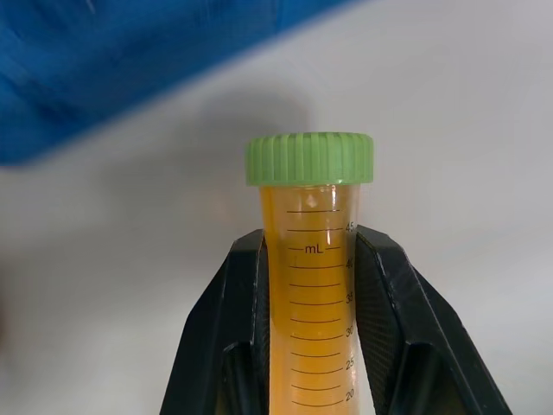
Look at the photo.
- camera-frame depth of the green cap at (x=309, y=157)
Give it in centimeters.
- 7.9 cm
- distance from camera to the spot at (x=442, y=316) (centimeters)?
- 6.3 cm
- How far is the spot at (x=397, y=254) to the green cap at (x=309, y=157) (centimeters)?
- 2.9 cm
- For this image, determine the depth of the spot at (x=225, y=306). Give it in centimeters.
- 6.5 cm
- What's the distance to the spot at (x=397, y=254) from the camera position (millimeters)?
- 75 mm
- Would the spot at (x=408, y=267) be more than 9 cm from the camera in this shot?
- no
